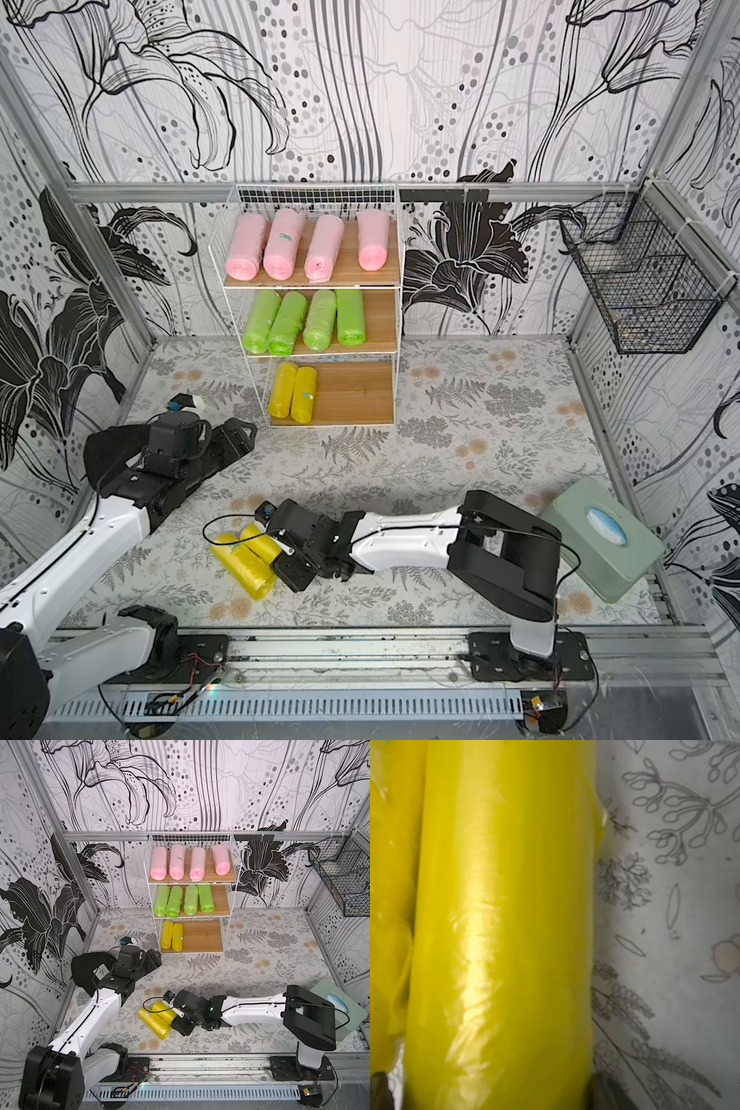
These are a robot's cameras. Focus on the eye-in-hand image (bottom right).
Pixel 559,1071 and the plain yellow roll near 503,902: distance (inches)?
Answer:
1.5
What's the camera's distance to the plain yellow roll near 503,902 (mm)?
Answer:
80
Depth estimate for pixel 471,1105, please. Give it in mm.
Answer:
78
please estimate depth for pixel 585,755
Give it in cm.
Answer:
9.2
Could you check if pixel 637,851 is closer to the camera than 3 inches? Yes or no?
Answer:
no
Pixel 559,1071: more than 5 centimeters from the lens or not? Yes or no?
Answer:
yes
